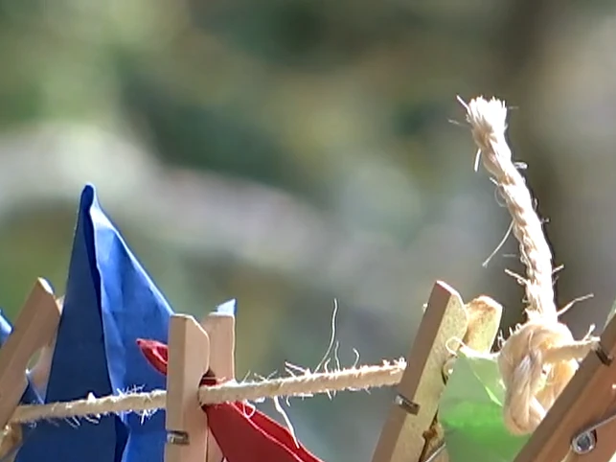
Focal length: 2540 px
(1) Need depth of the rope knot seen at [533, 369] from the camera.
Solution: About 50.1 cm.
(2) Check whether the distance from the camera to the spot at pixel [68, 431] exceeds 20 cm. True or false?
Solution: True.
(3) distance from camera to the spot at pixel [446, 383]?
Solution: About 50.8 cm.
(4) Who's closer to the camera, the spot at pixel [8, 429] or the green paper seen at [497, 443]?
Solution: The green paper seen at [497, 443].
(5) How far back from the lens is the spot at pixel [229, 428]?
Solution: About 53.6 cm.
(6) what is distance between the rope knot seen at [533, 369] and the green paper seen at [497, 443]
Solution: About 1.6 cm.
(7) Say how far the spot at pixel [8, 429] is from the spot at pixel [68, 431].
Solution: About 1.7 cm.
